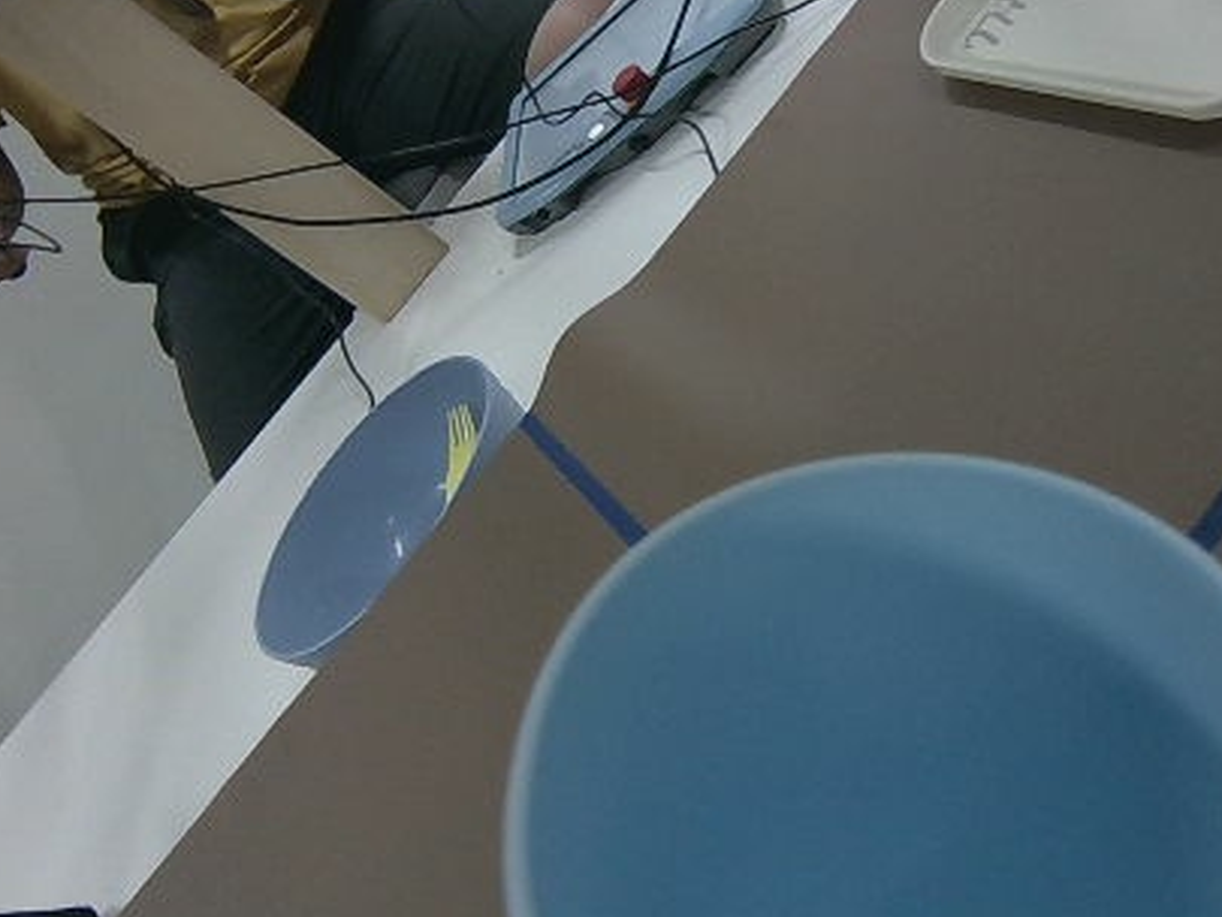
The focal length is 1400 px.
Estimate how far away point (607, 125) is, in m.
1.074
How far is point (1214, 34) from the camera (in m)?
0.502
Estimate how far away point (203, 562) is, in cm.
119.8
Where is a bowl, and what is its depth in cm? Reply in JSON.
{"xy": [402, 466], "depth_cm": 85.6}
